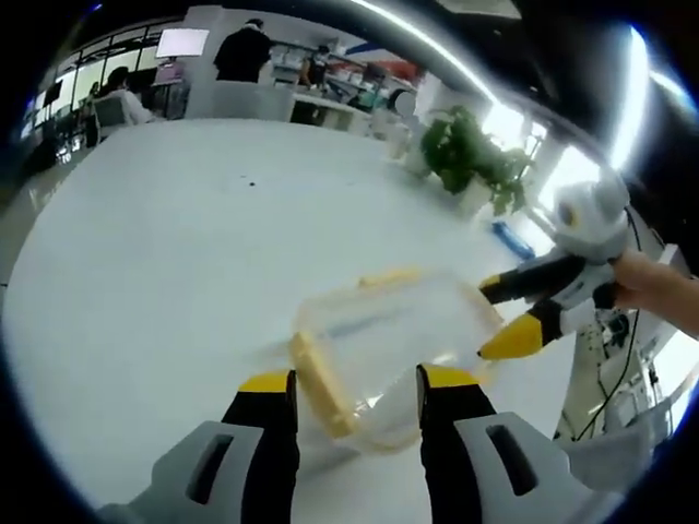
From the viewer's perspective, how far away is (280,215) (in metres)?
0.313

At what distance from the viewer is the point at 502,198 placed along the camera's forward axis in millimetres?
604

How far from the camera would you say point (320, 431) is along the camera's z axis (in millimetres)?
138

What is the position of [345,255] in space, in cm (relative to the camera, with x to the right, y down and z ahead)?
(-1.4, -0.8, 29.8)

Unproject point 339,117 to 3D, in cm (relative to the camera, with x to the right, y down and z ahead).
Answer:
(-25.4, -210.0, 289.0)

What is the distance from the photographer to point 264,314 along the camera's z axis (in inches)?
7.75

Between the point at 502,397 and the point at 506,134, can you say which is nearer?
the point at 502,397

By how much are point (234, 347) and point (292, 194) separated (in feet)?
0.899

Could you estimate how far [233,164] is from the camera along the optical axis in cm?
38.6

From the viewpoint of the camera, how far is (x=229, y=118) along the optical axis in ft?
2.201

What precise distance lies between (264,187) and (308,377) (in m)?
0.335

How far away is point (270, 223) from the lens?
0.293 m

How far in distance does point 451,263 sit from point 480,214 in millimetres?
469

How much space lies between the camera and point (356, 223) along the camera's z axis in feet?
1.203

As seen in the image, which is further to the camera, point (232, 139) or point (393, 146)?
point (393, 146)

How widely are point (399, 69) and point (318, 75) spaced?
7.764 ft

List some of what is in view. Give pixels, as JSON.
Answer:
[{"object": "white table", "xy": [153, 250]}, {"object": "clear container", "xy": [388, 355]}]

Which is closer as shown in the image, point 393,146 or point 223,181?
point 223,181
